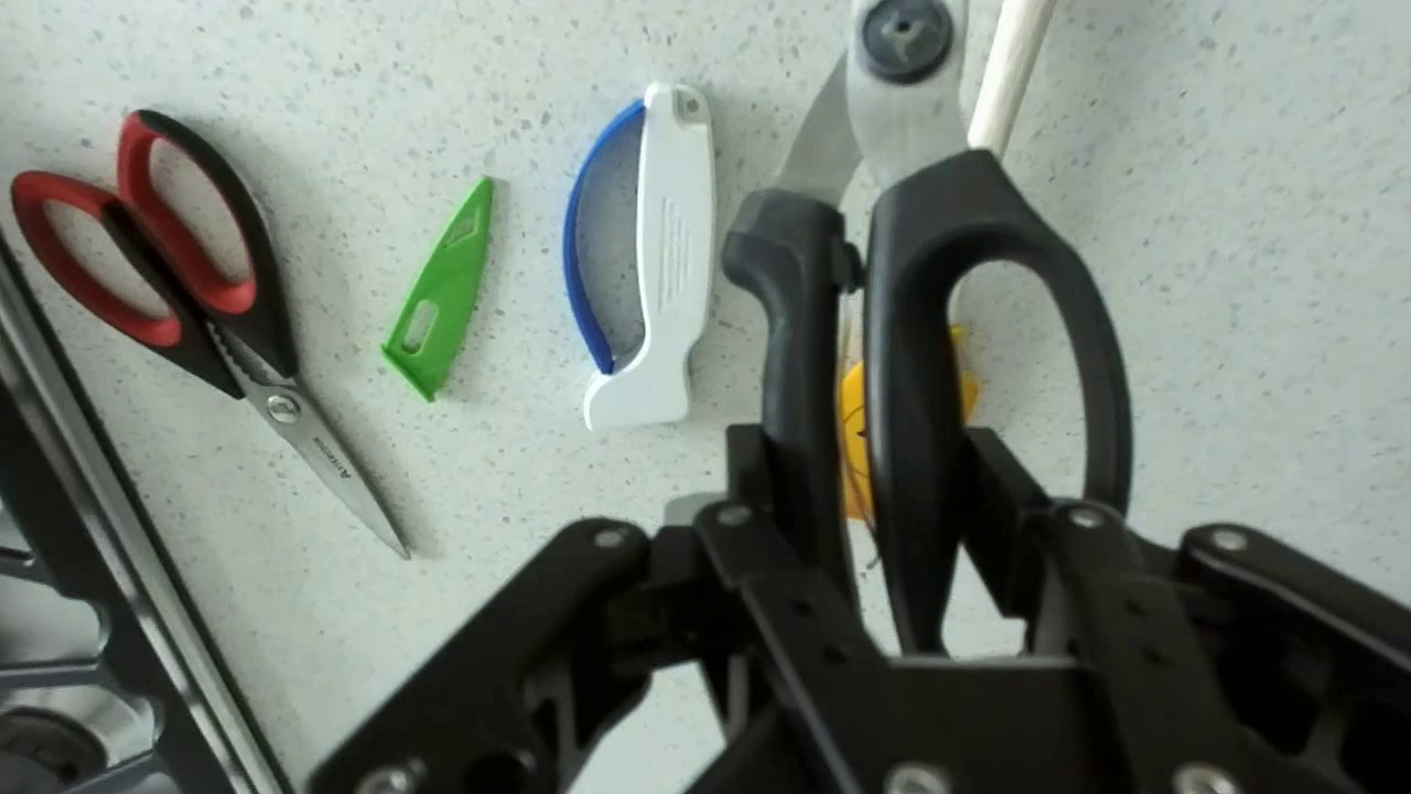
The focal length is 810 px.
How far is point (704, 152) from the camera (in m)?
0.301
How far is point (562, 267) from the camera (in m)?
0.333
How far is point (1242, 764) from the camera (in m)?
0.071
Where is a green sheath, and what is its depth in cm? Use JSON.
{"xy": [441, 298], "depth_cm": 33.6}
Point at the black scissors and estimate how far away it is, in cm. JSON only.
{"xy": [918, 321], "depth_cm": 15.0}
